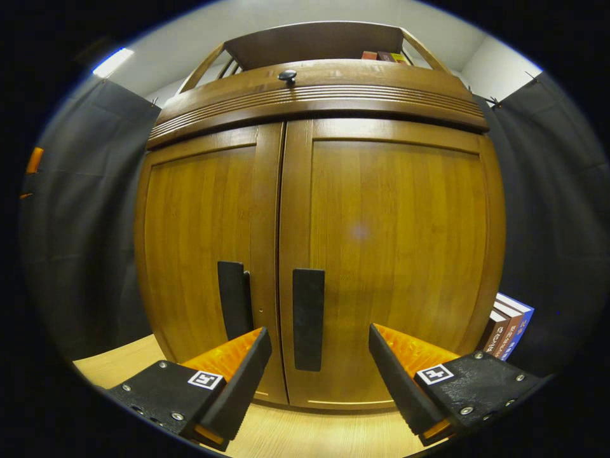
| the surface at 262,113 camera distance (centimeters) | 23 |
| the surface at 319,109-the surface at 164,193 closer to camera | surface at 319,109 |
| the surface at 164,115 depth value (centimeters) | 27 |
| the surface at 455,351 range from camera (centimeters) | 18 |
| the surface at 409,98 depth value (centimeters) | 19 |
